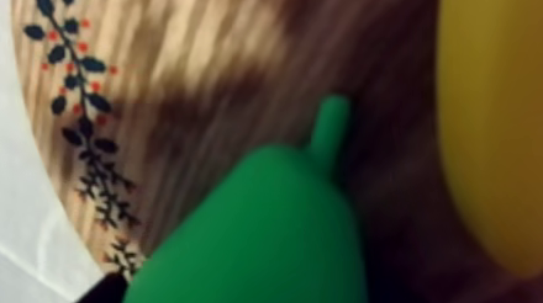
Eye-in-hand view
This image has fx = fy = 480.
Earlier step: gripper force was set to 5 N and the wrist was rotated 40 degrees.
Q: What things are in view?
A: A green pear-shaped object, a smooth yellow object, and a round wooden surface with a leaf-and-berry pattern, on a pale surface.
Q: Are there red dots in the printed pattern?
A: Yes, there are red dots among the dark leaves.
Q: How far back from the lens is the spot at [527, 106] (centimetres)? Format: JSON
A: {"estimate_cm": 6.4}
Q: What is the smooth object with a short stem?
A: A toy pear
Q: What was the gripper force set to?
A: 5 N
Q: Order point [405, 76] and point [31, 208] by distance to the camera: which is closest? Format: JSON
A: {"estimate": "point [405, 76]"}
